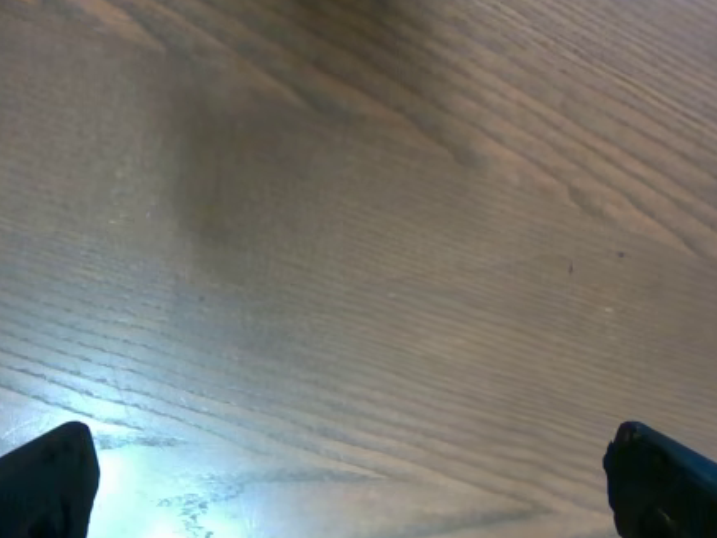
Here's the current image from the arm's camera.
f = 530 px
Does the camera see pixel (360, 222) at a greater distance than pixel (711, 110)?
Answer: Nope
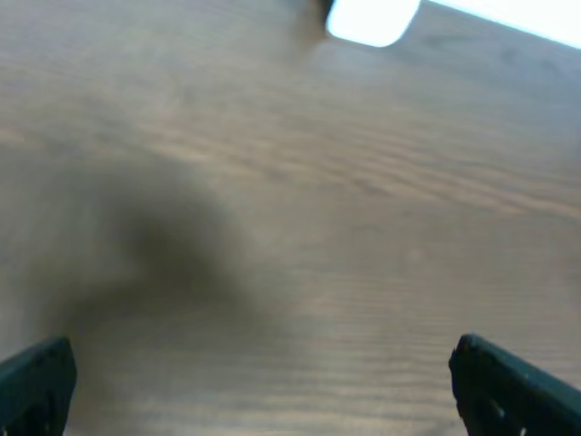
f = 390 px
Does the camera see pixel (130, 308) at a greater distance than pixel (147, 24)?
Answer: Nope
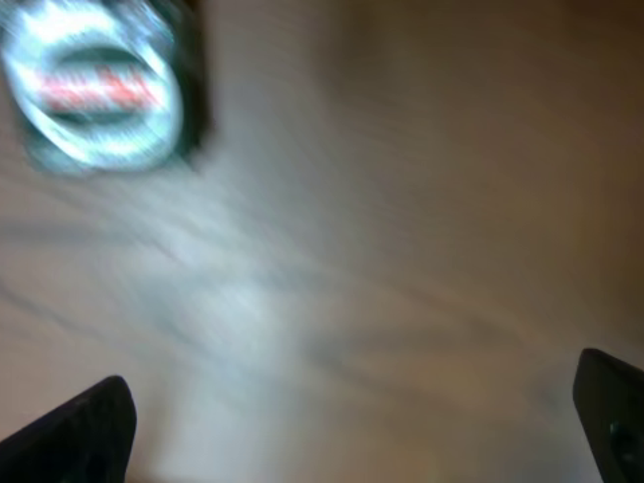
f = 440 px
Does the camera see pixel (184, 407) at a greater distance than pixel (535, 157)?
Answer: Yep
